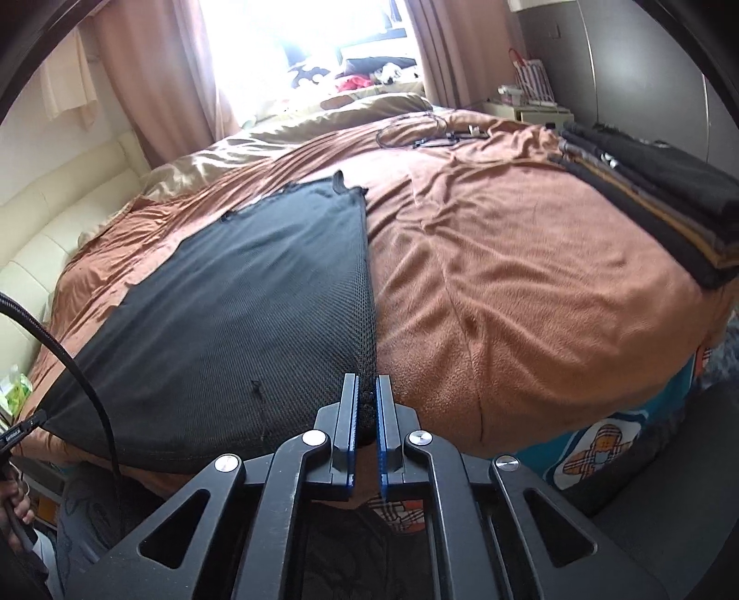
Pixel (x=446, y=69) is how far from the camera in metres? -> Roughly 1.15 metres.
Range to pixel (x=280, y=165) in metres? -> Roughly 0.79 metres.
What's the camera's distance to pixel (x=398, y=128) in metres? -> Roughly 0.74 metres.
What depth does the camera see pixel (x=160, y=106) at in metres? -> Roughly 1.07 metres.
Is pixel (x=467, y=182) further back in the scene than pixel (x=298, y=113)? -> Nope.
Range to pixel (x=433, y=156) in metres? -> Roughly 0.55 metres.
